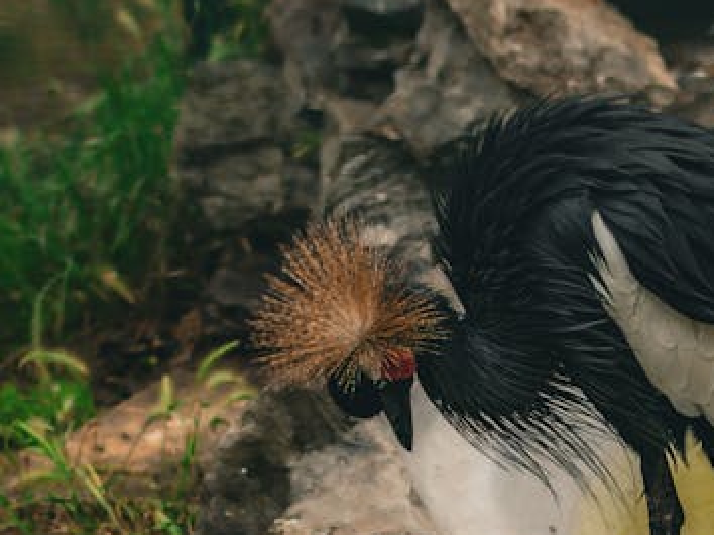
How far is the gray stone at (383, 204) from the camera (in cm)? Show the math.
Opposite edges: (328, 141), (429, 271)
Actual size ≈ 39.4 cm
Size in pixels = √((429 − 328)² + (271 − 141)²) = 165 px
Focal length ≈ 1770 px
Distance = focal length × actual size / size in pixels = 1770 × 39.4 / 165 = 422.7 cm
